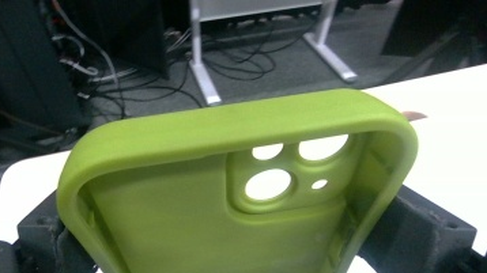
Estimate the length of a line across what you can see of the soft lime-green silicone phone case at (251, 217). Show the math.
Physical size ≈ 7.5 cm
Endpoints: (81, 242), (393, 198)
Apparent size = √((393 − 81)² + (242 − 198)²) = 315 px
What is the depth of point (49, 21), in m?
1.272
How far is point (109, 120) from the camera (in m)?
1.401
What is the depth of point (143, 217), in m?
0.076
